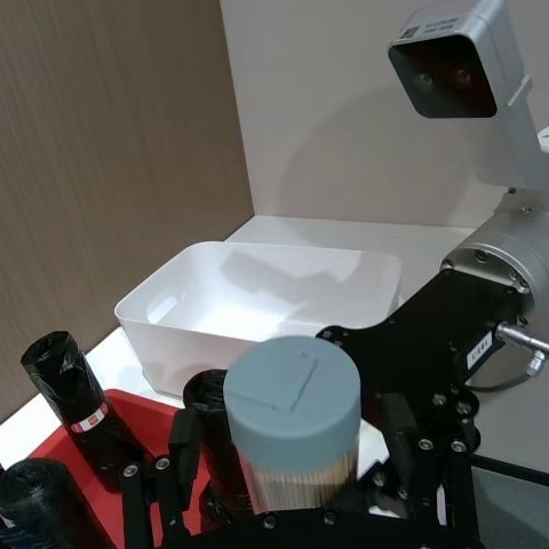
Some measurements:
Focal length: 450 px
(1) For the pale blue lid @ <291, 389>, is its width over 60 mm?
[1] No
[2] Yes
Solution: [1] No
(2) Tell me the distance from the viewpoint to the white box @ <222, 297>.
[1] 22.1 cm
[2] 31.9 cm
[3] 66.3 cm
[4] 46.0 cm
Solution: [3] 66.3 cm
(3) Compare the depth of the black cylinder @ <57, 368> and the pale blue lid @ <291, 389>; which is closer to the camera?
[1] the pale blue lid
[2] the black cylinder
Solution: [1] the pale blue lid
